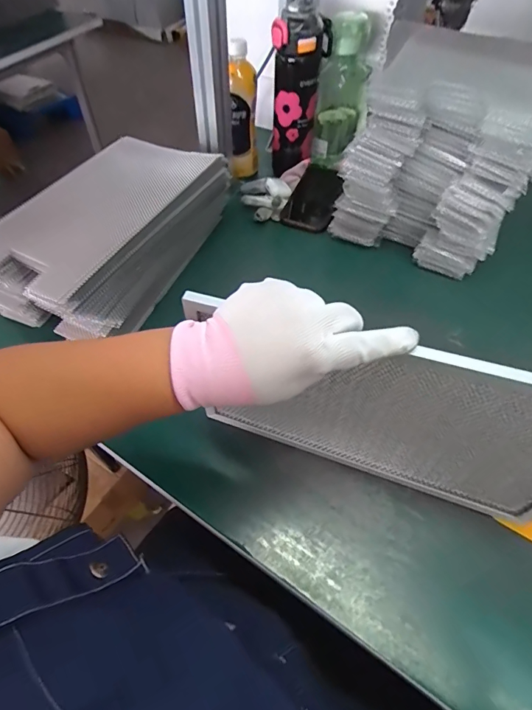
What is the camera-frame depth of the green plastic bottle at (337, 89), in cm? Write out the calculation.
Edges: (356, 12), (328, 166)
Real size across the line of sight ≈ 28.2 cm
Apparent size = √((356 - 328)² + (166 - 12)²) = 157 px
Focal length ≈ 410 px
Distance from the camera = focal length · real size / apparent size = 410 · 28.2 / 157 = 73.6 cm
